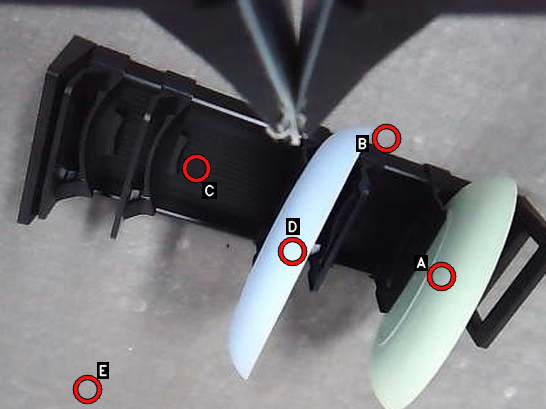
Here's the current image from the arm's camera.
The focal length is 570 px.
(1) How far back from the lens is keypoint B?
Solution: 48.1 centimeters
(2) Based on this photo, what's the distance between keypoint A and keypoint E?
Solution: 40.6 centimeters
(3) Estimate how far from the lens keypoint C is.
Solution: 47.6 centimeters
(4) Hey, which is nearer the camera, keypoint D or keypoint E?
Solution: keypoint D
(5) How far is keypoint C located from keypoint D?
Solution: 19.2 centimeters
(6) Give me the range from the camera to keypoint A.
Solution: 36.8 centimeters
